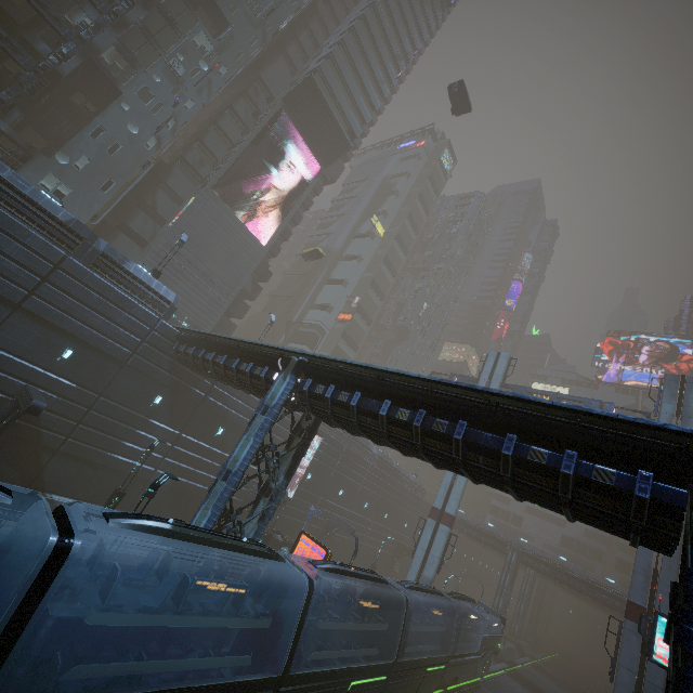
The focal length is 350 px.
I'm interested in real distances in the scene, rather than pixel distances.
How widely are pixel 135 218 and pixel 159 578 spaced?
34345 mm

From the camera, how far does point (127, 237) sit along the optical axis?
33.5 meters

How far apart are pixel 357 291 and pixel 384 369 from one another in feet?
177

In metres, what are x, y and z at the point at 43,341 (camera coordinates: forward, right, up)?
(19.38, -16.92, 0.27)

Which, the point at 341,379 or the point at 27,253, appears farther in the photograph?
the point at 27,253

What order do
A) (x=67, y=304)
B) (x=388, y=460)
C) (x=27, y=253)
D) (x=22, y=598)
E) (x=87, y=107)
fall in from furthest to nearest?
(x=388, y=460)
(x=87, y=107)
(x=67, y=304)
(x=27, y=253)
(x=22, y=598)

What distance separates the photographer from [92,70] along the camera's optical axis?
30078 millimetres

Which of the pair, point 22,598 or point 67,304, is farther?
point 67,304

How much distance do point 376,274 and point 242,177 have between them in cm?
2860

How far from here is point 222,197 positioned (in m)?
56.1

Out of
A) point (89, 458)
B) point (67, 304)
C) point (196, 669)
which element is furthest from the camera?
point (89, 458)

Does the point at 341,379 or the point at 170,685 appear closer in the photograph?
the point at 170,685

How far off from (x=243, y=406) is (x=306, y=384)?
16.5 meters

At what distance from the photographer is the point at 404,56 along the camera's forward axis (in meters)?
51.2

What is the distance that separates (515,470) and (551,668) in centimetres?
7063

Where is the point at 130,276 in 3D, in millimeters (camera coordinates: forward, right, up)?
(22312, -13910, 4497)

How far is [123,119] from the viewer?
30984mm

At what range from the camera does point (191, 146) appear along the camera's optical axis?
120 feet

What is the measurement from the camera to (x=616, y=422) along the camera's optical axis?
7891mm

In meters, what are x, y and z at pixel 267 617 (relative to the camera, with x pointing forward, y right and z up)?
(11.55, -2.62, -9.04)

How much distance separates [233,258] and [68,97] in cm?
1931

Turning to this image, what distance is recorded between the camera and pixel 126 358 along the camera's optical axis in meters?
22.2

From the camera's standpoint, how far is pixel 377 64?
1852 inches
